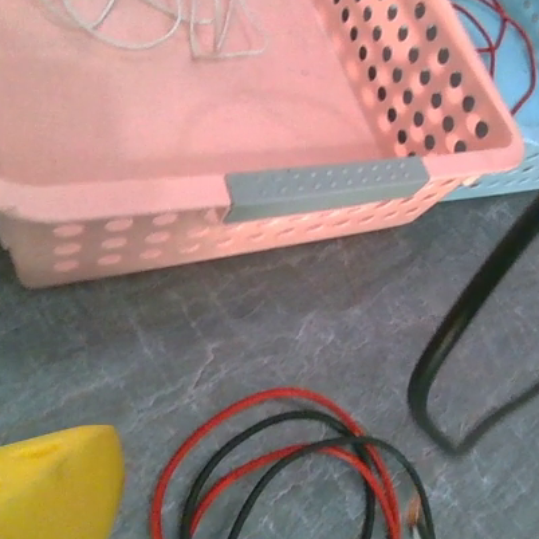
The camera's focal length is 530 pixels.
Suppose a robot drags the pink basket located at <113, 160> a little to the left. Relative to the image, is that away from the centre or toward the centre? Away from the centre
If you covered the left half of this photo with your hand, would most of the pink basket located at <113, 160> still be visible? No
